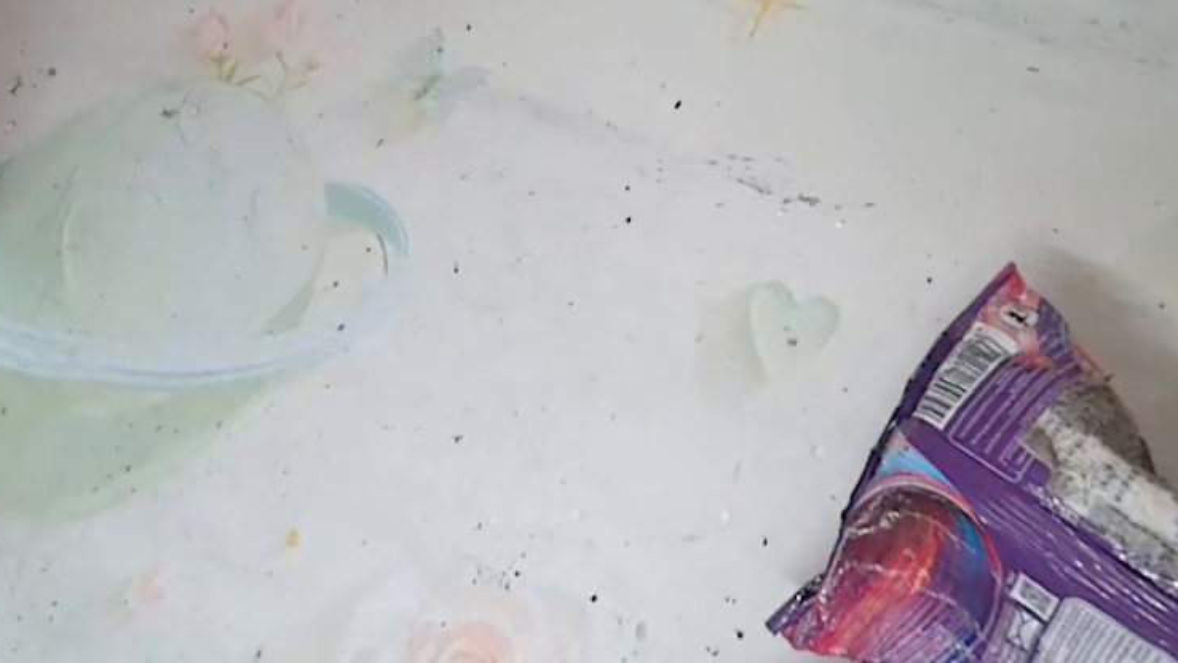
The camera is 34.5 centimetres above the table.
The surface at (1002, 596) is 3.2 centimetres above the table.
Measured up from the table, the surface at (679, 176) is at 0.0 centimetres.
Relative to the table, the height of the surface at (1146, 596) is 5.2 centimetres.
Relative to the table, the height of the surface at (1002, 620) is 3.1 centimetres.
